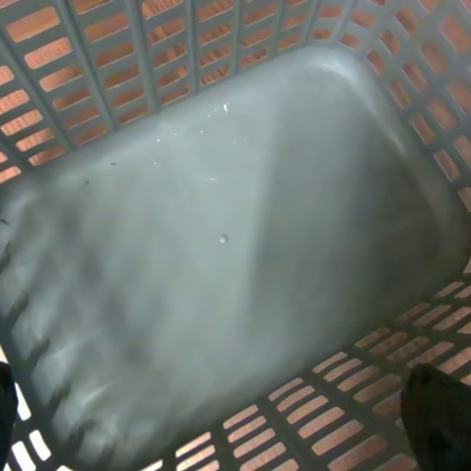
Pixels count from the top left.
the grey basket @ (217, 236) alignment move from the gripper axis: 1 centimetre to the right / 6 centimetres down
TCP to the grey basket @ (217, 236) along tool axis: 20 centimetres
